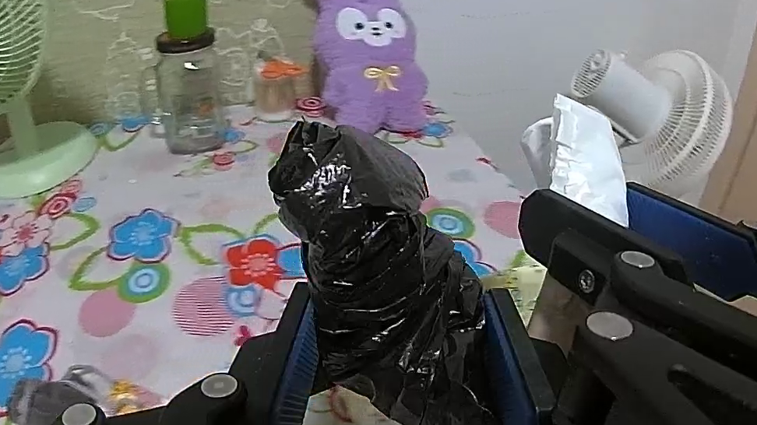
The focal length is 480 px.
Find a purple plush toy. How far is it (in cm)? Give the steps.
Pixel: (364, 34)
Endpoints: (324, 65), (414, 51)
Apparent size = √((414 - 324)² + (65 - 51)²) = 91 px
True size ≈ 11.7 cm
Distance from the camera = focal length · true size / apparent size = 480 · 11.7 / 91 = 61.7 cm
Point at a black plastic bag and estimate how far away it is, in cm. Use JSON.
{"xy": [399, 301], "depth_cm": 10.0}
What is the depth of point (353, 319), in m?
0.099
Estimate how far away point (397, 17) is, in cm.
61.1
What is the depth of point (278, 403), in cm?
7.2
